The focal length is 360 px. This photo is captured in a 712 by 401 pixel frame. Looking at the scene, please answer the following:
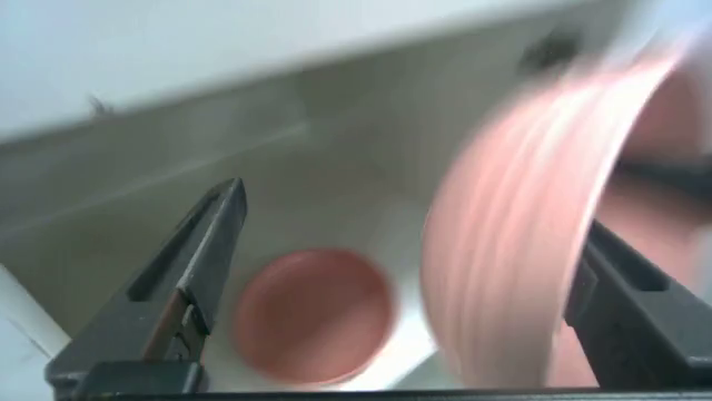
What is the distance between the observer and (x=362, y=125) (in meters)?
0.594

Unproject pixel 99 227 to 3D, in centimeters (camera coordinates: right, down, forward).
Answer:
(-34.5, 2.9, 48.9)

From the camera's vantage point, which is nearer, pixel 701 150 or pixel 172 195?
pixel 701 150

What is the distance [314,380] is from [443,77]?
0.363 metres

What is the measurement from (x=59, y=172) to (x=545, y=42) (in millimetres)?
638

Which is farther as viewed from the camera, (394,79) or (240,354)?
(394,79)

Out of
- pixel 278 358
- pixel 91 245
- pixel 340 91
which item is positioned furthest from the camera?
pixel 340 91

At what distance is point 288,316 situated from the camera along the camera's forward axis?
376 mm

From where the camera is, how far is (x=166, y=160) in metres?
0.604

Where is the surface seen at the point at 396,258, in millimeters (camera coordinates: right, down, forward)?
(56, 67, 465)

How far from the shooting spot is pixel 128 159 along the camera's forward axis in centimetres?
56.8

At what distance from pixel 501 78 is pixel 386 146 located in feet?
0.718

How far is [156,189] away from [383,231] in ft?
1.184

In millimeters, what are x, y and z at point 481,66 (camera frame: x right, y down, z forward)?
(140, -153, 391)

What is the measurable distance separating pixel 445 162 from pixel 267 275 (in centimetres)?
27.0

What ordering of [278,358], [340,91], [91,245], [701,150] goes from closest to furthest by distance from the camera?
[701,150], [278,358], [91,245], [340,91]

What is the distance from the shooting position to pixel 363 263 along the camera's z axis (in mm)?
429

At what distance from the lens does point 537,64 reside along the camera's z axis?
1.131ft

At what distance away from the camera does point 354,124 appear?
60.9 centimetres

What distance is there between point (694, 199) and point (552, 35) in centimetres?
23.6

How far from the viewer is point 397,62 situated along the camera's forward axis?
0.482 meters

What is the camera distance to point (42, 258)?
17.12 inches

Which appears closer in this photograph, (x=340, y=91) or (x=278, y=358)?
(x=278, y=358)
